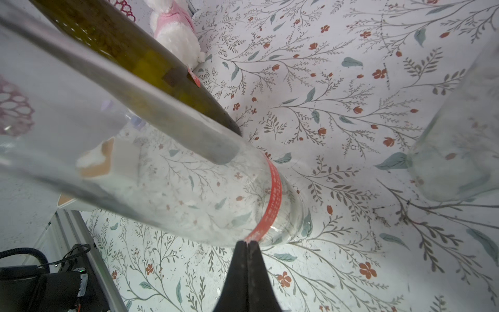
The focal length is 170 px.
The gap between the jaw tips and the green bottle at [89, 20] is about 8 inches.
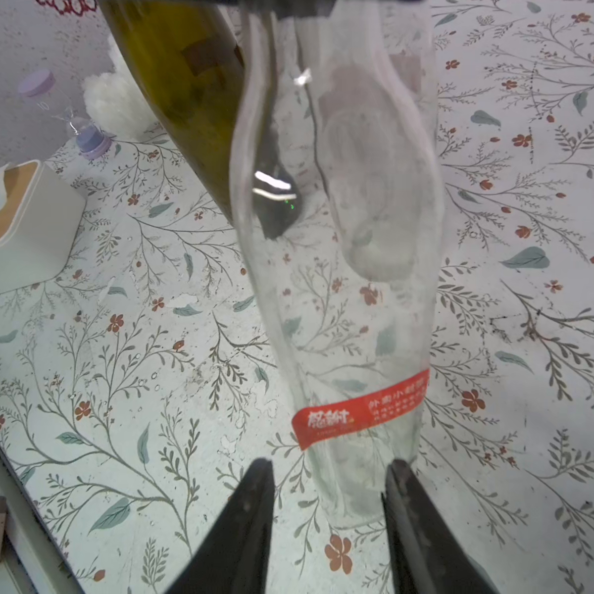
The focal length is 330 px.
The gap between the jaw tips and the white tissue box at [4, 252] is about 17 inches.
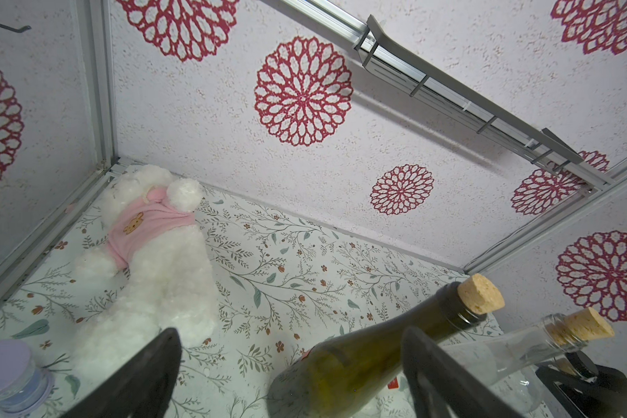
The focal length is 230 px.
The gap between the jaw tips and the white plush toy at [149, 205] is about 14 inches.
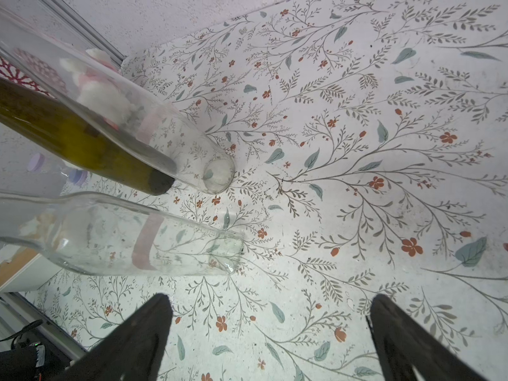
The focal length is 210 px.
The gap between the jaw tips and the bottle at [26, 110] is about 14 inches.
